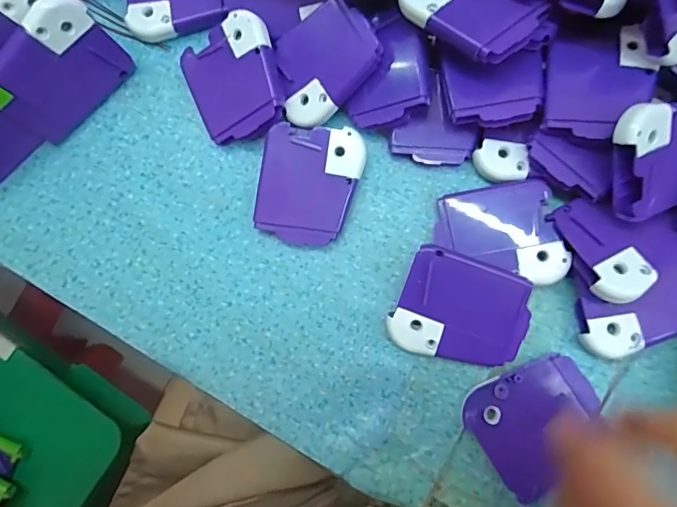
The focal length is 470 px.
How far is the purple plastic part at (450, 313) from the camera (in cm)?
22.4
